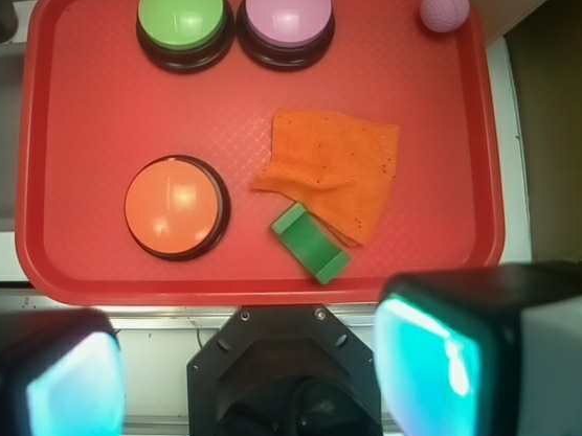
How wide is the orange button @ (174, 207) from the gripper's point of view in centimetres?
7.8

Looking at this photo, what's the depth of the red tray @ (83, 106) in centimetres?
29.2

